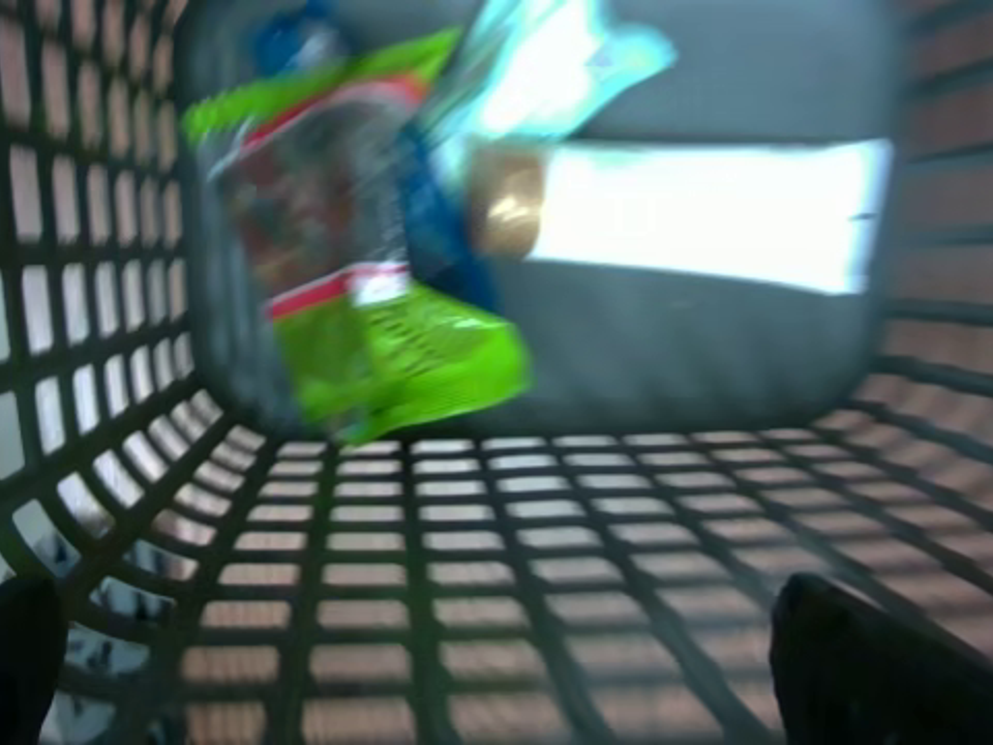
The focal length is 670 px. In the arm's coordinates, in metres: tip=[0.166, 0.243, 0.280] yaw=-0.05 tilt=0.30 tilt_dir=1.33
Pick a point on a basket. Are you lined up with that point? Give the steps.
Basket: pixel (491, 580)
Going straight down, the gripper lands at: (378, 376)
Offset right in the picture ≈ 0.037 m
Offset up in the picture ≈ -0.055 m
Picture right, in the arm's axes = (cos(yaw), sin(yaw)) = (cos(-0.05), sin(-0.05)) = (0.999, -0.050)
Picture up, in the arm's axes = (-sin(yaw), cos(yaw)) = (0.050, 0.999)
Move = offset right × picture right + offset up × picture up = 0.037 × (0.999, -0.050) + (-0.055) × (0.050, 0.999) = (0.034, -0.057) m
Target = tip + move = (0.166, 0.243) + (0.034, -0.057) = (0.200, 0.186) m
Length of the move = √(0.034² + (-0.057)²) = 0.066 m
Lined up (within 0.02 m)? 0.066 ≥ 0.02, so no
